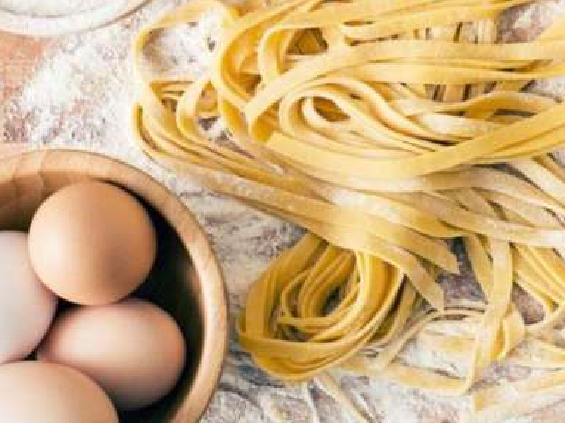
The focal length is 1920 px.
how far is it the brown egg at <120, 350> to the raw pasta at <416, 173>
(Unit: cm) -> 14.4 cm
Estimate how far from the lens the raw pasta is. (Unit: cm) -> 80.2 cm
Depth of the brown egg at <120, 350> from the viewer, in cm? -> 73.3 cm
Tell me the distance from the viewpoint to point <469, 161>. (Unit: cm) -> 80.7 cm
